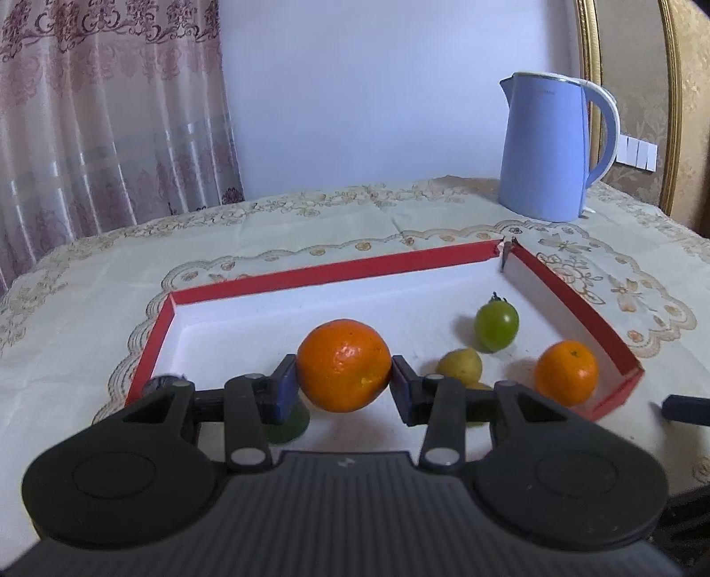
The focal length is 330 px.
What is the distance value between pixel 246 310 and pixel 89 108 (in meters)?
0.836

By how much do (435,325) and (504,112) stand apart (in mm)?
968

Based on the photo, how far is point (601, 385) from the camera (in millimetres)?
169

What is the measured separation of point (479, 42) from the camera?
763mm

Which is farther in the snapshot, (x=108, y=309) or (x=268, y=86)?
(x=268, y=86)

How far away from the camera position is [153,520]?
0.037 metres

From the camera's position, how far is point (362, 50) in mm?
876

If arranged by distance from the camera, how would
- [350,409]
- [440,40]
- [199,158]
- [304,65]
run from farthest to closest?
1. [199,158]
2. [304,65]
3. [440,40]
4. [350,409]

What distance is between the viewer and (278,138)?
110.4cm

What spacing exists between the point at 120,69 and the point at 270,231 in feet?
2.444

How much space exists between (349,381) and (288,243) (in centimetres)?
30.1

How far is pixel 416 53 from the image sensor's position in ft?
2.762

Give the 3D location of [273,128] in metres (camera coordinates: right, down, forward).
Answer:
(-0.266, -0.552, 1.089)

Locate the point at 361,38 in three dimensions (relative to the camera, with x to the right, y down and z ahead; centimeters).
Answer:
(4.7, -77.7, 85.2)

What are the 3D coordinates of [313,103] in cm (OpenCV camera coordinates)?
(-11.3, -60.6, 101.0)

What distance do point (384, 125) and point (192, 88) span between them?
69.8 centimetres

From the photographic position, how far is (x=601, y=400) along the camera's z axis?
0.524ft

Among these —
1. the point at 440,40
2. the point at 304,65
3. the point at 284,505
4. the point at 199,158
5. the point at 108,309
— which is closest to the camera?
the point at 284,505

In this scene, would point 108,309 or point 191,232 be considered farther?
point 191,232

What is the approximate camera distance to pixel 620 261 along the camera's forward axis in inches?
12.37

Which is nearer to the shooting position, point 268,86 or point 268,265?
point 268,265

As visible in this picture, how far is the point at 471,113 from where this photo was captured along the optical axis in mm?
916

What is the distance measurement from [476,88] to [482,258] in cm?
86.4
